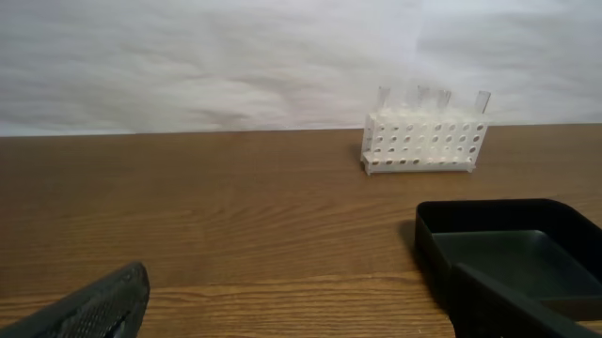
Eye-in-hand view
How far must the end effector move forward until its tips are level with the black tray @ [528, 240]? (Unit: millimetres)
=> 229 mm in the pointing direction.
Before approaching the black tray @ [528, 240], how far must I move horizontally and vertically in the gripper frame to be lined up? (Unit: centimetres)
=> It's 26.2 cm right and 16.1 cm down in the gripper's frame.
